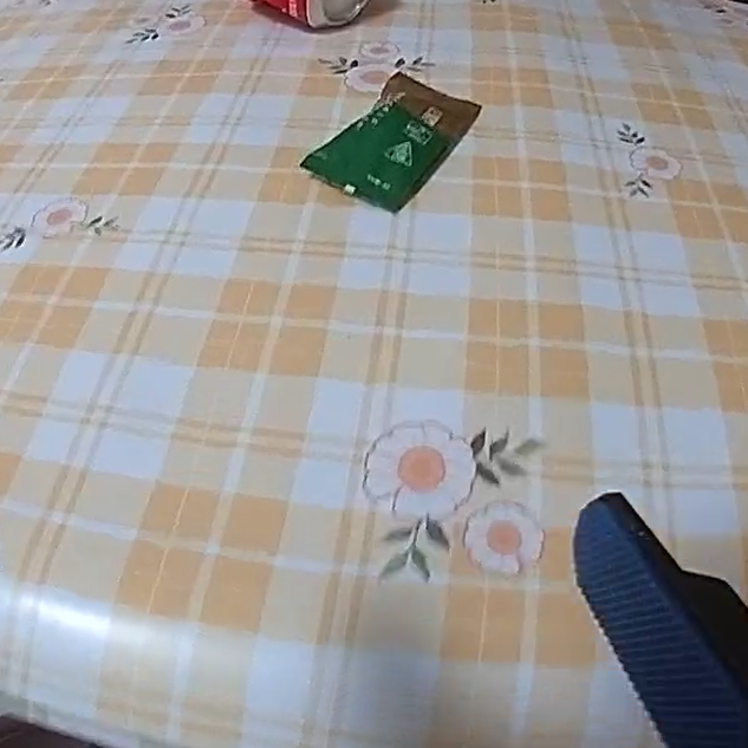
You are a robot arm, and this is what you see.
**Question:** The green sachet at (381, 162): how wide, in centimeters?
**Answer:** About 4.7 centimeters across.

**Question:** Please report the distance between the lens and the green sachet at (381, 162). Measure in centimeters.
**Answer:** 35.7 centimeters or so.

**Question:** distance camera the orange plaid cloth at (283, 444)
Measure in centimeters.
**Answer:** 26.1 centimeters, roughly.

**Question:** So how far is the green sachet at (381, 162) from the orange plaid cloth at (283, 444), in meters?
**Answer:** It's about 0.162 meters.

